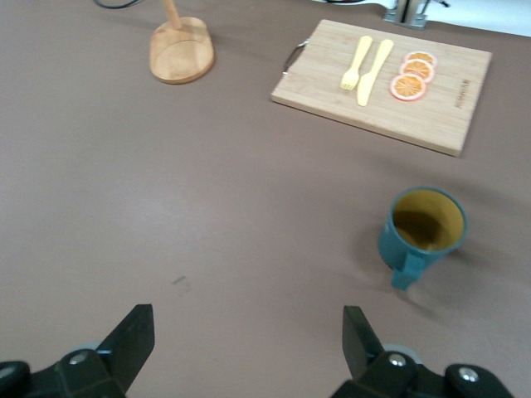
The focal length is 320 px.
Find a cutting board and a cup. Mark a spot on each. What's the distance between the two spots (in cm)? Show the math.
Cutting board: at (434, 122), depth ≈ 51.8 cm
Cup: at (425, 227), depth ≈ 43.1 cm
Offset in the image plane ≈ 17.4 cm
Depth offset = 51.8 - 43.1 = 8.7 cm
Total distance = sqrt(offset in the image plane^2 + depth offset^2) = sqrt(17.4^2 + 8.7^2) = 19.5 cm
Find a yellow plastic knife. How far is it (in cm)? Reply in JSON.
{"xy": [367, 80], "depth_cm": 57.1}
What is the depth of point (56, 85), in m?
0.706
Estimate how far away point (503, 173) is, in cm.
47.9
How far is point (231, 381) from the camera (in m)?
0.391
